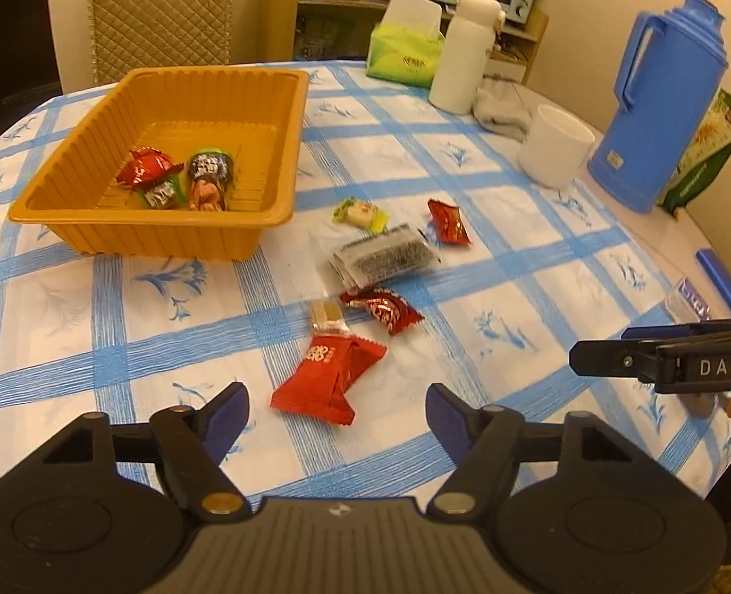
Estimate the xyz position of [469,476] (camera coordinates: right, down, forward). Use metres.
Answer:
(0.020, 0.034, 0.069)

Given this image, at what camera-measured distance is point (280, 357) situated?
247mm

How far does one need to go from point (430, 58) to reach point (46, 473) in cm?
66.0

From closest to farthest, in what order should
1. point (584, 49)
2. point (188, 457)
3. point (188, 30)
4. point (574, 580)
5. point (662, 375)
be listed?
point (574, 580)
point (188, 457)
point (662, 375)
point (188, 30)
point (584, 49)

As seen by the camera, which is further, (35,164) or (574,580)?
(35,164)

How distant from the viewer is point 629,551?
41 millimetres

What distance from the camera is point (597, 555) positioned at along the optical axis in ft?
0.140

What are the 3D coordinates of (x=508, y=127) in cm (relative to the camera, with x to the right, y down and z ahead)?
(21.2, -24.5, 51.6)

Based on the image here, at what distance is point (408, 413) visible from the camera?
9.46 inches

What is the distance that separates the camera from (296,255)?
0.303 m

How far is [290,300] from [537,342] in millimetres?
195

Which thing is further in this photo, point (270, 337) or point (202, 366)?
point (270, 337)

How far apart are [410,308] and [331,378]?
0.084 metres

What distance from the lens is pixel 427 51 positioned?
21.09 inches

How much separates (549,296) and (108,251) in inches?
14.70

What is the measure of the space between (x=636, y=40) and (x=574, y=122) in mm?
162

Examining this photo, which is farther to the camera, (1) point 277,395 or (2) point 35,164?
(2) point 35,164

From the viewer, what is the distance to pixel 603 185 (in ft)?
1.651

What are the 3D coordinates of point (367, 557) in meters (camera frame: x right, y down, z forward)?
(0.001, 0.038, 0.049)

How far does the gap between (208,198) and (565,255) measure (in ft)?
1.134

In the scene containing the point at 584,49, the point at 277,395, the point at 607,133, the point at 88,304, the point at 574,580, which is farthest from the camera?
the point at 584,49

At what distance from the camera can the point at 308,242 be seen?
31.5cm

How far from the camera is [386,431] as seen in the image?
23.1cm
